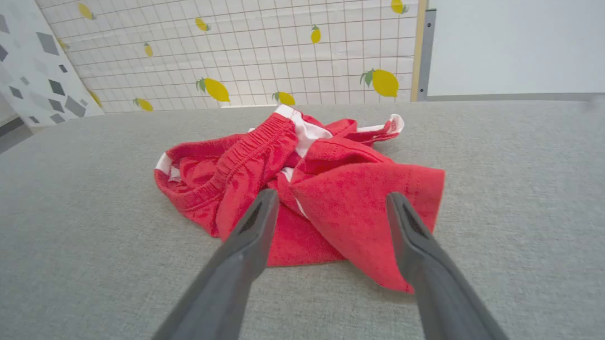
Next: the point at (129, 184) or the point at (370, 96), which is closer to the camera? The point at (129, 184)
What's the front-to-back distance from the point at (434, 153) to the point at (207, 56), relative to the camera? [inches] Approx. 26.3 inches
Determine whether the point at (145, 198) or the garment seen at (310, 185) is closer to the camera. The garment seen at (310, 185)
camera to the point at (337, 217) distance pls
[inches] Approx. 6.4 inches
Please report the distance between the lens and the point at (56, 101). [inches] Approx. 48.0 inches
